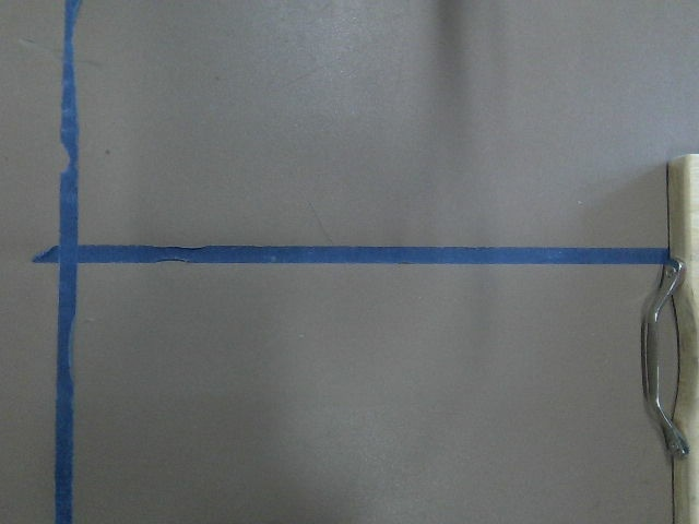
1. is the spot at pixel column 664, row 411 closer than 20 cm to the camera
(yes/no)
no
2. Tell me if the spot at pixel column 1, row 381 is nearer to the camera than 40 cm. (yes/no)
yes
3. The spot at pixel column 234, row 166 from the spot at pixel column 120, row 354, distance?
Roughly 12.4 cm in a straight line.
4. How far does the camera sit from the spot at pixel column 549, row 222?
It's about 30.6 cm away.
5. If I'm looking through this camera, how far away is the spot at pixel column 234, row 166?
That's 29.1 cm.
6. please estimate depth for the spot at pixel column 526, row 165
It's roughly 30.6 cm from the lens.
